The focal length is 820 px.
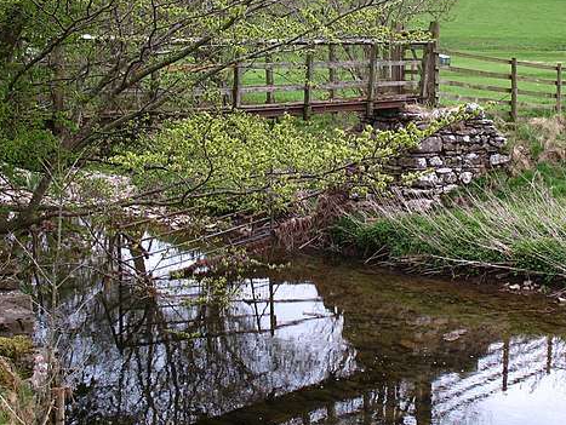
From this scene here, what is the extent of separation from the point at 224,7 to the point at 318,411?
15.5 feet

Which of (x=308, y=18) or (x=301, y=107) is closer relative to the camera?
(x=308, y=18)

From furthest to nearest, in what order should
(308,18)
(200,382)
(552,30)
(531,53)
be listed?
(552,30)
(531,53)
(200,382)
(308,18)

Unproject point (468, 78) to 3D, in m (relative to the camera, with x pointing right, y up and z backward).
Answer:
(6.19, 4.48, -26.93)

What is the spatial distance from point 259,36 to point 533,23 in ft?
122

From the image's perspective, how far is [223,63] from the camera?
29.6ft

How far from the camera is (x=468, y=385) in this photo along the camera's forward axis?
409 inches

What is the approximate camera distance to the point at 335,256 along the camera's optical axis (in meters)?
16.4

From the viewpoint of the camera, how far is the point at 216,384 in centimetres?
1052

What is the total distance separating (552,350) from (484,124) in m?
7.52

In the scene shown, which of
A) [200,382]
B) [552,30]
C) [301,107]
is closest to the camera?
[200,382]

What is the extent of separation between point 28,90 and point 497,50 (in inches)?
1156

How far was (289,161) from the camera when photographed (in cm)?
942

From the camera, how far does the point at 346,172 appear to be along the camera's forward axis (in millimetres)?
10623

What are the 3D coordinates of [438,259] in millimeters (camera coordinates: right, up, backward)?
(2848, -868, -15050)

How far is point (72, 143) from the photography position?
9415mm

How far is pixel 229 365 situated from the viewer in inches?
439

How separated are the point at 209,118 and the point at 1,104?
2.32 meters

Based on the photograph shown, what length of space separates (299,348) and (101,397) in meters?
2.98

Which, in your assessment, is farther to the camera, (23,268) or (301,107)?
(301,107)

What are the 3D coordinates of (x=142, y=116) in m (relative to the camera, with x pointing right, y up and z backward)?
(-1.72, 1.18, -10.18)

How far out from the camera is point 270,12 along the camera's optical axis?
34.5 feet

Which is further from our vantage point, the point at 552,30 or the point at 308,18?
the point at 552,30
